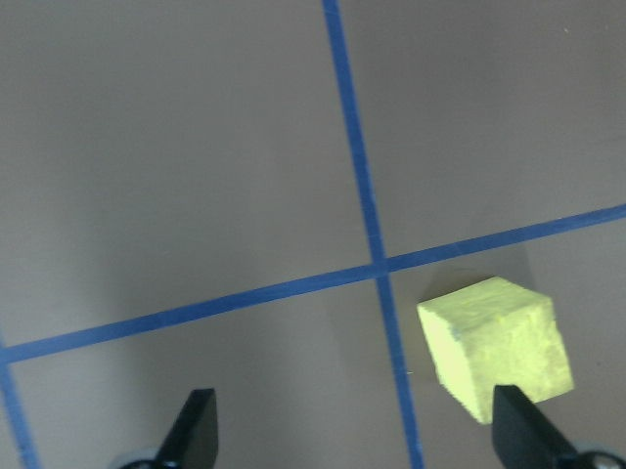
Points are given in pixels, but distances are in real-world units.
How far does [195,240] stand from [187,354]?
0.238 ft

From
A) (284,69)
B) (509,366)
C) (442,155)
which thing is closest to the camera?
(509,366)

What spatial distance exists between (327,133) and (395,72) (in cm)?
5.9

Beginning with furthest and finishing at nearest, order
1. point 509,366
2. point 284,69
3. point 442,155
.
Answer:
point 442,155, point 284,69, point 509,366

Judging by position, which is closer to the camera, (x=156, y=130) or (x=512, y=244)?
(x=156, y=130)

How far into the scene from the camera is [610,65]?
311 millimetres

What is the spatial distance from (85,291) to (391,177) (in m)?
0.203

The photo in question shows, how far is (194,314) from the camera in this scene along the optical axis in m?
0.284

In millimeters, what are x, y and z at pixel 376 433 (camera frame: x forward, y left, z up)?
(311, -40, -139)

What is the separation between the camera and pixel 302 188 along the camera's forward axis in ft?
0.941

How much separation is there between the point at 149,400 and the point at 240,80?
8.16 inches

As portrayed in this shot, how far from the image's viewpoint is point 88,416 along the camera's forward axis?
0.280 metres

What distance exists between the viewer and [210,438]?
0.137m

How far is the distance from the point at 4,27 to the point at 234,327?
0.715 ft

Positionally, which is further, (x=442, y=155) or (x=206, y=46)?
(x=442, y=155)

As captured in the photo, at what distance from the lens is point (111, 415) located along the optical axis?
0.282m

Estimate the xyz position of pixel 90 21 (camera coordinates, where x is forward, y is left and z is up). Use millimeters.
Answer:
(258, 131, 121)

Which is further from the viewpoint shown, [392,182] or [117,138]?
[392,182]

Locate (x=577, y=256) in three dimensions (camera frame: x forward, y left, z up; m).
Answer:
(0.322, -0.185, -0.018)

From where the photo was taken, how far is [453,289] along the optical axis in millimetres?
310

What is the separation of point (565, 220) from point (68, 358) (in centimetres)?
34.0

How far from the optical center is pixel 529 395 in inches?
10.16

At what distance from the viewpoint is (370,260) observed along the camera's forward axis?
0.980 ft
